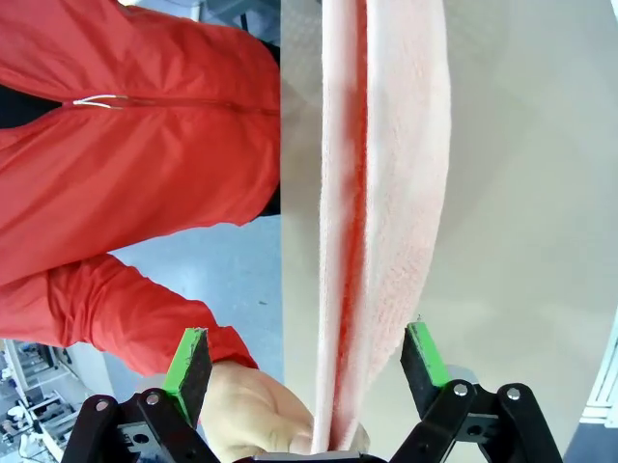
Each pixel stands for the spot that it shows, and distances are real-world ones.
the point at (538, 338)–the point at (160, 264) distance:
223.8 cm
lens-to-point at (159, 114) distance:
42.6 cm
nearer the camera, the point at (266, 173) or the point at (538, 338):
the point at (538, 338)
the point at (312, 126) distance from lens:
58.8 cm
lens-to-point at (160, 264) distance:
222.9 cm
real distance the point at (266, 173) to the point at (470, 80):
38.8 cm
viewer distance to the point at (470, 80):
44.9 cm
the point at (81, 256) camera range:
40.4 cm
